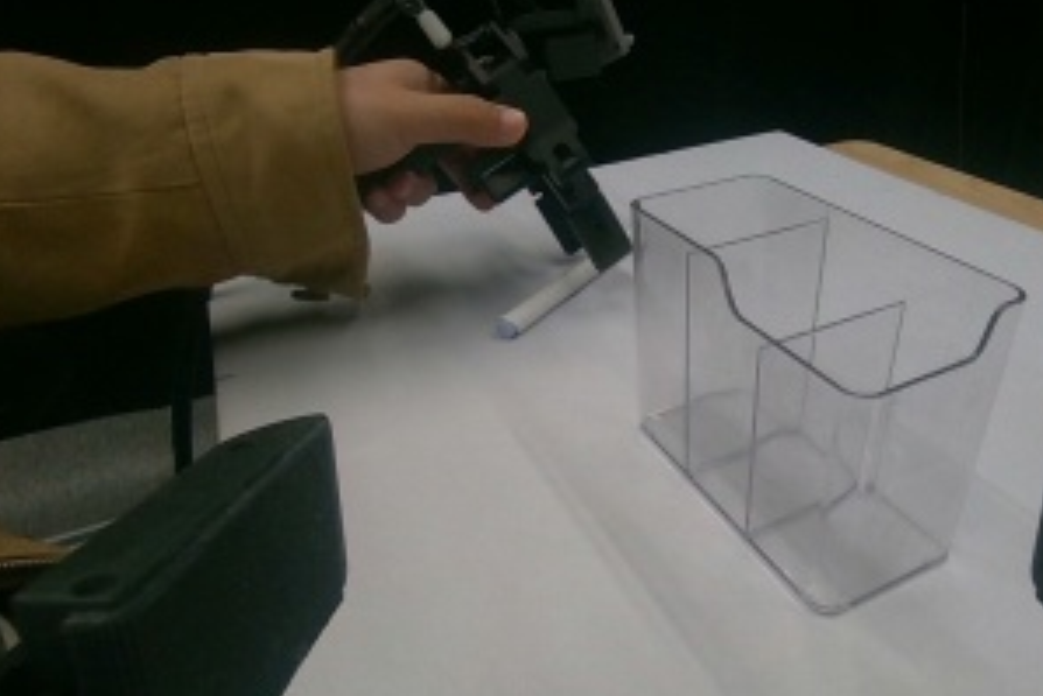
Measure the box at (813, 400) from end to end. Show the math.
True size ≈ 13.0 cm
Endpoints: (637, 349), (979, 448)
Size in the image = √((979 − 637)² + (448 − 349)²) = 356 px
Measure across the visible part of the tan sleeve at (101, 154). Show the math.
True size ≈ 9.8 cm
Endpoints: (93, 72), (116, 298)
Size in the image = √((116 − 93)² + (298 − 72)²) = 227 px
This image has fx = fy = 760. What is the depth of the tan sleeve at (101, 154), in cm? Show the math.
Depth = focal length × true size / size in the image = 760 × 9.8 / 227 = 32.8 cm
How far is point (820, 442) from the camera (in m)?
0.214
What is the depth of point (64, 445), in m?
1.351
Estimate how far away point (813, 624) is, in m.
0.244
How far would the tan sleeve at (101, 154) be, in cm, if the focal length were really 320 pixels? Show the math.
Depth = focal length × true size / size in the image = 320 × 9.8 / 227 = 13.8 cm
